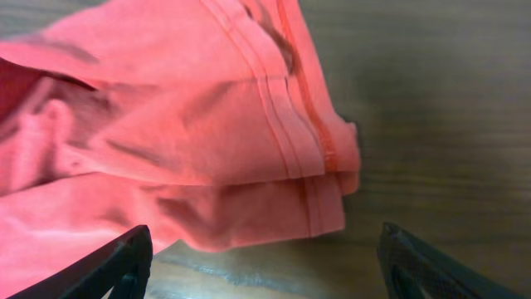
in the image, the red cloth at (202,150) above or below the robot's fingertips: Above.
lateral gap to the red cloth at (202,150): 4 cm to the left.
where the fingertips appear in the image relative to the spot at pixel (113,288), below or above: Above.
